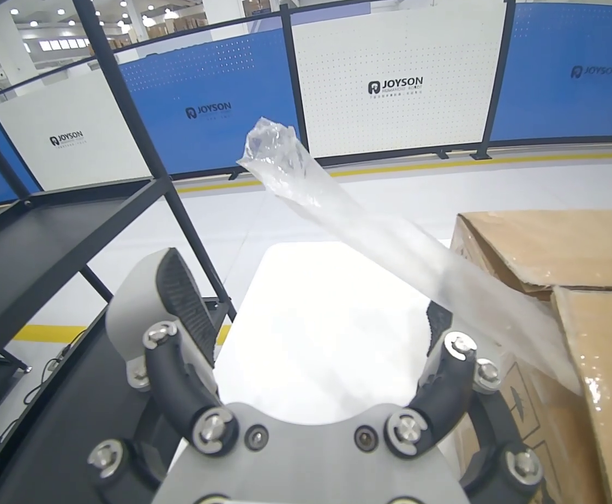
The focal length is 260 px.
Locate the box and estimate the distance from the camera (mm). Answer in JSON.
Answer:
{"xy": [583, 250], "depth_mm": 155}

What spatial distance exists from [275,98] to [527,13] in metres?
1.81

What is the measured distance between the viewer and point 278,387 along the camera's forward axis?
294 millimetres

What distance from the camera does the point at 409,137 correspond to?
2117 mm

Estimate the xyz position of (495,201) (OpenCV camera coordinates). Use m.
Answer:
(1.196, -0.322, 1.605)

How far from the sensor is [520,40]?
5.345 feet

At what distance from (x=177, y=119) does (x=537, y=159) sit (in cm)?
286.4

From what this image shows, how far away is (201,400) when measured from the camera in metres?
0.07

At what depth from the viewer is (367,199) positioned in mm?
1854

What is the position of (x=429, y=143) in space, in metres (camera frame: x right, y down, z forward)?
(1.019, -0.901, 2.135)

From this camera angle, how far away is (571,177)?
166.6 cm

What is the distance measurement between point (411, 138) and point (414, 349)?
2227 millimetres

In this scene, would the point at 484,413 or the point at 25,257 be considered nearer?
the point at 484,413

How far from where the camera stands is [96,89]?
1.92 meters

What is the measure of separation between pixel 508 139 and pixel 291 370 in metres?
2.61

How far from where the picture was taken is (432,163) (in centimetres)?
213.6

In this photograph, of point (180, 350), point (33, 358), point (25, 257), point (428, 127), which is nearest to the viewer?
point (180, 350)

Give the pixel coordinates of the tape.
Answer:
[338,201]

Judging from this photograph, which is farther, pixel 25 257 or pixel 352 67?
pixel 352 67
